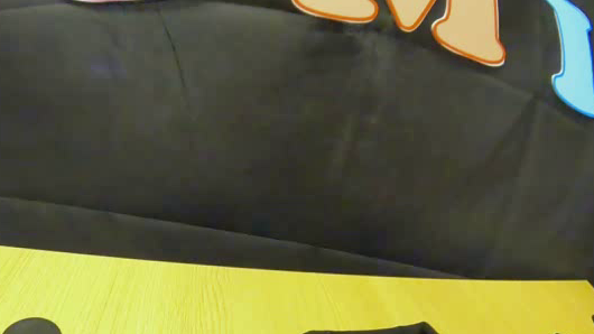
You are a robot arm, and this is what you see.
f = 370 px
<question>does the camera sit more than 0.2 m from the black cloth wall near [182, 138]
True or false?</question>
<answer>True.</answer>
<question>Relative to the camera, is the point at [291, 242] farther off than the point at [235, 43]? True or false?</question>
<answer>True.</answer>
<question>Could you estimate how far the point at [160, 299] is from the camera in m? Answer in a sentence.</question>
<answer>The range from the camera to the point at [160, 299] is 0.267 m.</answer>
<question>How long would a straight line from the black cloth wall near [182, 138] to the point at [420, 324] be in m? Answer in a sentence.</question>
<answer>The distance of the black cloth wall near [182, 138] from the point at [420, 324] is about 0.370 m.</answer>
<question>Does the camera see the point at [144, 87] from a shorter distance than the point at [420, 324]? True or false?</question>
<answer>False.</answer>
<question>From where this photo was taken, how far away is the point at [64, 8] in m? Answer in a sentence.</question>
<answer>Looking through the camera, the point at [64, 8] is about 0.356 m away.</answer>
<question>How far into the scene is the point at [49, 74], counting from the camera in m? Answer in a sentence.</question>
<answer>In this image, the depth of the point at [49, 74] is roughly 0.371 m.</answer>
